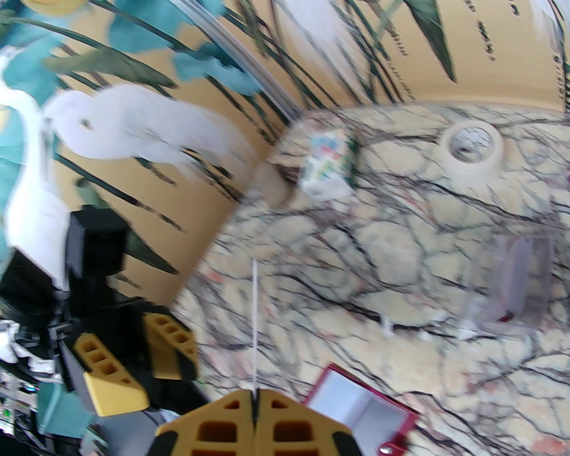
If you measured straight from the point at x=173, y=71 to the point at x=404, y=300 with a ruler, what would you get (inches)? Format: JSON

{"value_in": 28}

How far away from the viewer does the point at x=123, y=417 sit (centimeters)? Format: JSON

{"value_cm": 61}

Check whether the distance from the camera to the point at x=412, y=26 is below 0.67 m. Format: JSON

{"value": true}

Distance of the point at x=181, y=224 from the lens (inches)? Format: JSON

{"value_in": 30}

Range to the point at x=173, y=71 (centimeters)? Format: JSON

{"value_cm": 66}

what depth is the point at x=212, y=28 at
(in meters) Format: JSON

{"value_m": 0.66}

